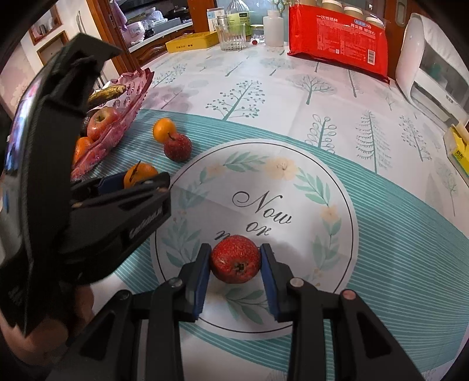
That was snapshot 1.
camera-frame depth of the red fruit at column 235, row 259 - 10.3 cm
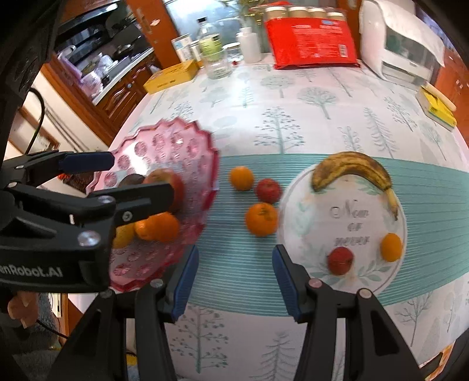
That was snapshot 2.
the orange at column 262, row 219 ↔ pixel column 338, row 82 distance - 42.6 cm
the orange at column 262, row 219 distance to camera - 19.9 cm
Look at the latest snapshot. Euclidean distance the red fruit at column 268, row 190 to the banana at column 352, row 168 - 12.6 cm
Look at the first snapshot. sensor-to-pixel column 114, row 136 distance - 17.0 cm
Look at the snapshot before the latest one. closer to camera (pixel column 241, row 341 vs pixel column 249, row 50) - pixel column 241, row 341
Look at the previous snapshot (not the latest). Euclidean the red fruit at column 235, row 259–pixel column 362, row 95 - 37.8 cm
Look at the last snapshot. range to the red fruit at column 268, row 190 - 22.1 cm
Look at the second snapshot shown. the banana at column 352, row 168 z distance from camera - 20.8 cm
